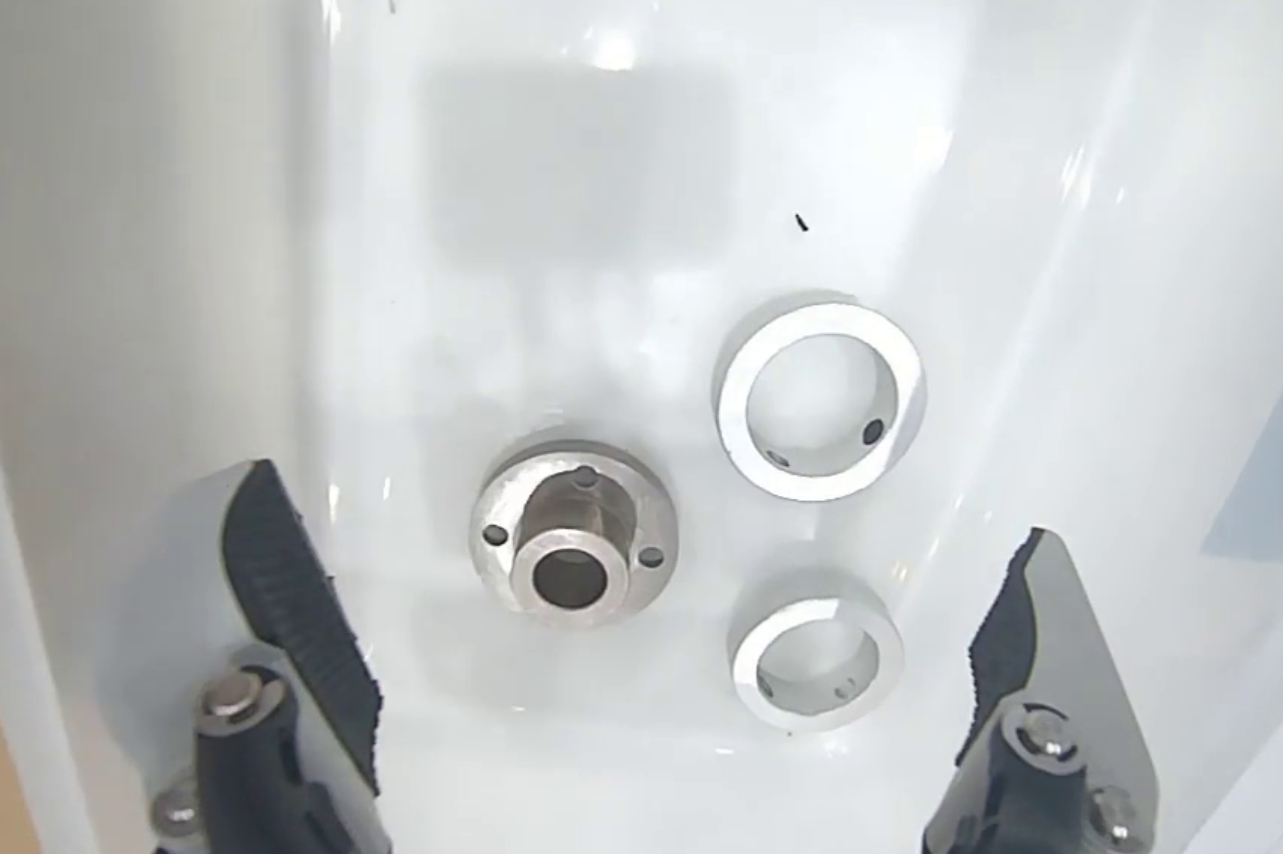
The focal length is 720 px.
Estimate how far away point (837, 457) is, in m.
0.188
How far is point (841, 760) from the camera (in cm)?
24.8
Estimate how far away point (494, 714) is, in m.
0.231
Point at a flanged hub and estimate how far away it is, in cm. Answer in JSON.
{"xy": [572, 563], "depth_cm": 18.5}
